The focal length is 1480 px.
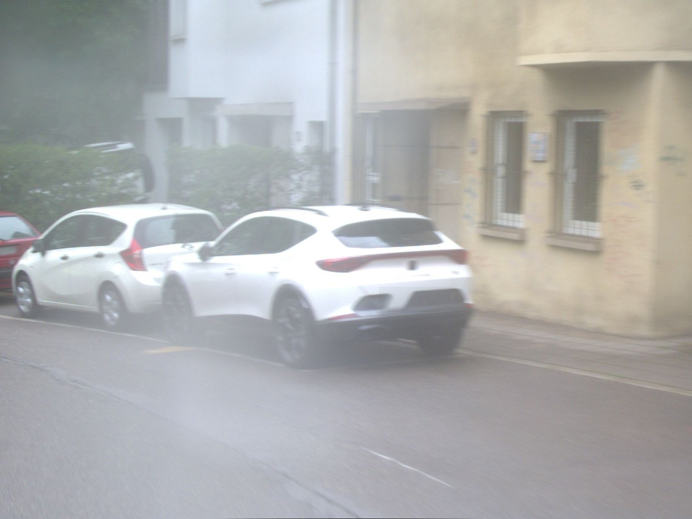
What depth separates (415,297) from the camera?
44.8ft

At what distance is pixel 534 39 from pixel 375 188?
6.20m

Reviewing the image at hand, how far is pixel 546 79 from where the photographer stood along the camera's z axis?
55.0 feet

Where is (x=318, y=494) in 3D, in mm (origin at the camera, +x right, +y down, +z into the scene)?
(-154, 1299, 8236)

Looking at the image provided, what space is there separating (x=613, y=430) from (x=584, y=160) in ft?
21.6

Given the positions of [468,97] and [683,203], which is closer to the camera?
[683,203]

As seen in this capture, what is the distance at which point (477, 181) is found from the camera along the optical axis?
60.6 feet

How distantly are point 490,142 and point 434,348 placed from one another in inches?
196

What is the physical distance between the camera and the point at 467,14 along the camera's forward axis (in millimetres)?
18624

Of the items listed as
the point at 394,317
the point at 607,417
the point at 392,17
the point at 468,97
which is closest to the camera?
the point at 607,417

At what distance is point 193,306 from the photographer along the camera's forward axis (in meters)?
16.4

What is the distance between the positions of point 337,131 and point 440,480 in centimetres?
1444

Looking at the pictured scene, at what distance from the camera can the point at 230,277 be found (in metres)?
15.3

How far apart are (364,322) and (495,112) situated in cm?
536

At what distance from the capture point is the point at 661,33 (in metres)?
14.5

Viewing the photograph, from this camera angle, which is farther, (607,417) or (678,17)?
(678,17)

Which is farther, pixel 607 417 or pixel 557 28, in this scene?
pixel 557 28

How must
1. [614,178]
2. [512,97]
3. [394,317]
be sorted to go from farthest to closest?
[512,97]
[614,178]
[394,317]

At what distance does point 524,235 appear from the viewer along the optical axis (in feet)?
56.6

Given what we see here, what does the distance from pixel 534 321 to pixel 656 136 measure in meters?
3.08

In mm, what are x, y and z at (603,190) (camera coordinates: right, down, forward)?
(2779, -743, 15984)

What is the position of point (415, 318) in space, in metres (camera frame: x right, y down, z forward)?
(0.64, 0.53, 13.65)

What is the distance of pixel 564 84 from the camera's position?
54.1 feet
